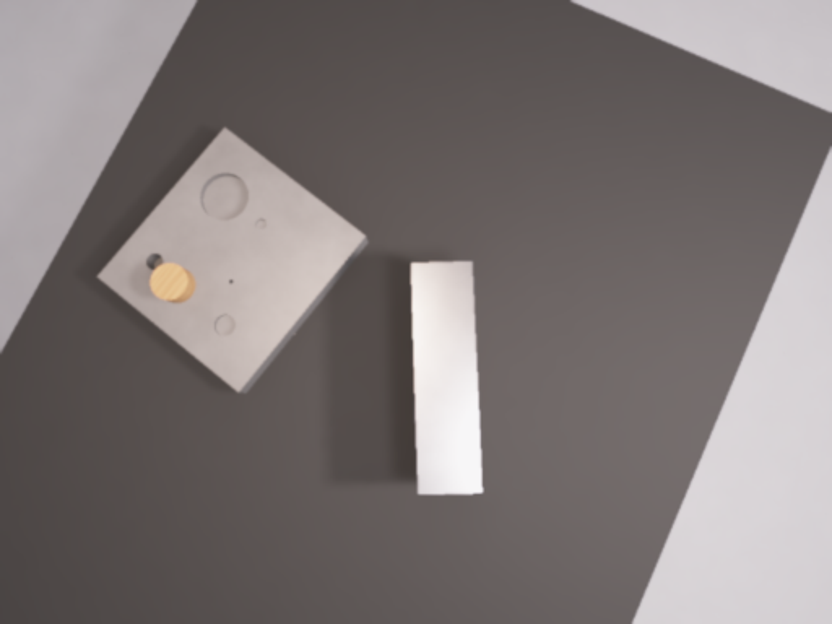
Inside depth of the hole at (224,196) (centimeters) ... 1.0
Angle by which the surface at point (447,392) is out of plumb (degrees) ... 90
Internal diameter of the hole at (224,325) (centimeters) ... 2.2
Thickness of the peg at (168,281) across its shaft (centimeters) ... 3.7
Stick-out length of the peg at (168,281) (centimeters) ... 2.3
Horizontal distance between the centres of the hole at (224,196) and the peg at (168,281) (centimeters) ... 10.3
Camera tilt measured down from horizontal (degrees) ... 82
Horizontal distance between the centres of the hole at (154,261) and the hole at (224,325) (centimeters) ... 9.9
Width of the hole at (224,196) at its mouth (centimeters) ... 5.0
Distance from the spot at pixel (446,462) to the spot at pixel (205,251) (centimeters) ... 32.4
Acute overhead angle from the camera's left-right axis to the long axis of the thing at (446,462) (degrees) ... 88
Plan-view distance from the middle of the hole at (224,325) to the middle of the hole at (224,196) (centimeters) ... 13.4
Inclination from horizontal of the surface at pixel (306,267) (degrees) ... 0
